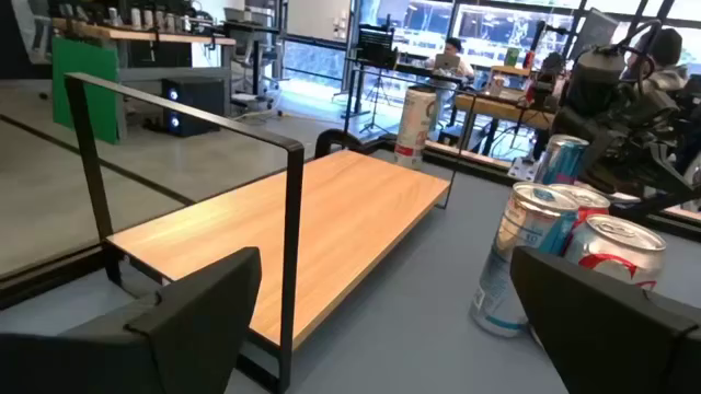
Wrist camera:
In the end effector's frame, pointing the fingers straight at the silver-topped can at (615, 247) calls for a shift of 0.198 m right and 0.076 m down.
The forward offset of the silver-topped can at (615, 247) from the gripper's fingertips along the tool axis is 0.155 m.
